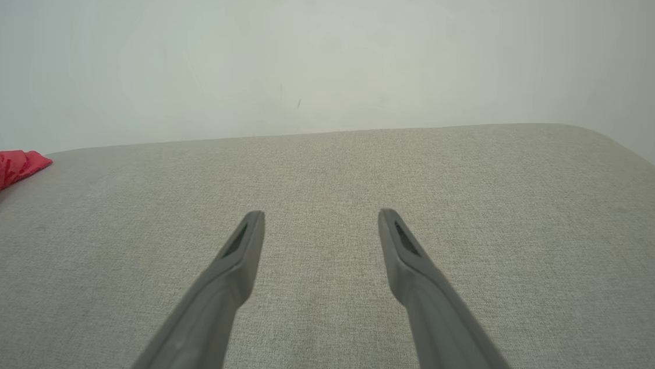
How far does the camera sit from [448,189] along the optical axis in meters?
0.292

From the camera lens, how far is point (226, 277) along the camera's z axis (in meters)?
0.079

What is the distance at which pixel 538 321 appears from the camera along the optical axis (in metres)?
0.174

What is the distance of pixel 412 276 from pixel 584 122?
0.761m

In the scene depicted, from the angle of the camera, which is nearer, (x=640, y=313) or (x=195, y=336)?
(x=195, y=336)

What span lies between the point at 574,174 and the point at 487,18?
373mm

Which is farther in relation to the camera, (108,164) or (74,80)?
(74,80)

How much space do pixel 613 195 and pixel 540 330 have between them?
195mm

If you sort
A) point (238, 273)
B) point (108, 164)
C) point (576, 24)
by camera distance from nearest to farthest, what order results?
point (238, 273), point (108, 164), point (576, 24)

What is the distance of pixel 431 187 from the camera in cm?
29.8

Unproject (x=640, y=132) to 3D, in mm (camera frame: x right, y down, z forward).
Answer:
(690, -118, 594)

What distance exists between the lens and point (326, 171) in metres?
0.345

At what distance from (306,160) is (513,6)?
485 mm

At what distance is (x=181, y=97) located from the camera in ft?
2.188

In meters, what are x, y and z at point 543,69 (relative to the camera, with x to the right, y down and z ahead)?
(0.428, -0.228, 0.564)

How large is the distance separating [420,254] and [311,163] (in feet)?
0.957

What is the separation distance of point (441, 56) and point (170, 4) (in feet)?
1.763

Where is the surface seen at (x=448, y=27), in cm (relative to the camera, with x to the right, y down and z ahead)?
(22.7, -29.3, 54.8)

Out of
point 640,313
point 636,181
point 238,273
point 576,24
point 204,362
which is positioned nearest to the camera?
point 204,362

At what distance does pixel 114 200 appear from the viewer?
1.104 ft

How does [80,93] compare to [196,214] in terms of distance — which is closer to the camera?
[196,214]

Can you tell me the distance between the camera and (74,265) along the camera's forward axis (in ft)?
0.833

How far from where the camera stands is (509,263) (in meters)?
0.212
